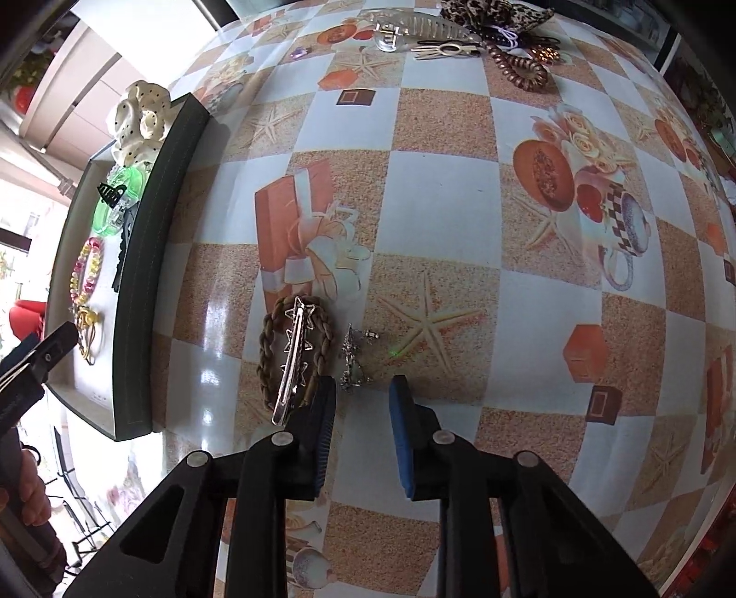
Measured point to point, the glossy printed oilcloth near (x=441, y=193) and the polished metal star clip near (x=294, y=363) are 11.5 cm apart.
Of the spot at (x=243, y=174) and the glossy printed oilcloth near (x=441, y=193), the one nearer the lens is the glossy printed oilcloth near (x=441, y=193).
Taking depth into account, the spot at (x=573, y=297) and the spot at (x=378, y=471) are 13.3 cm apart.
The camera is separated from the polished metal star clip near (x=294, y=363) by 13.4 cm.
